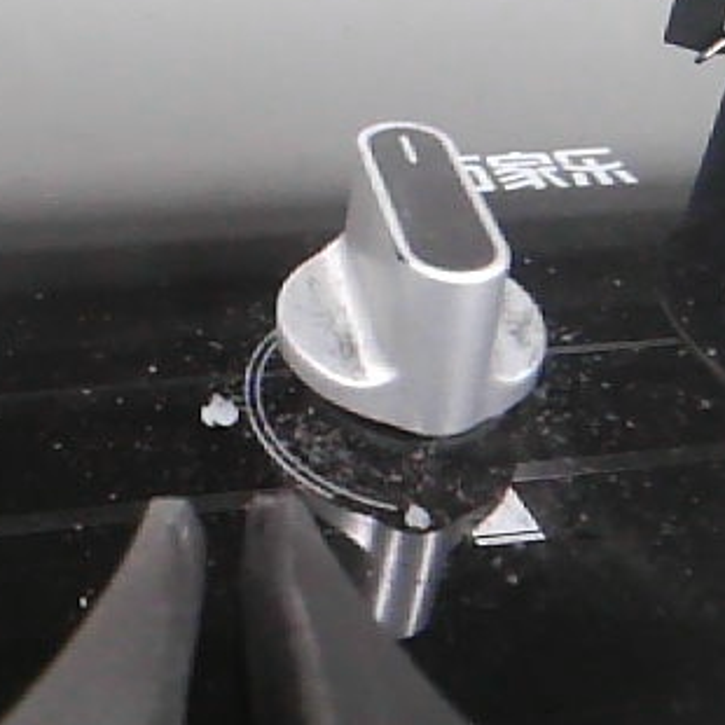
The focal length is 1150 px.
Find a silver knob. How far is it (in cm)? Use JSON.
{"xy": [405, 323], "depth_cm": 16.2}
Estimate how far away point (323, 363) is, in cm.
17.2
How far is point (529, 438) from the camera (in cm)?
18.6
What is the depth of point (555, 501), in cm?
17.6
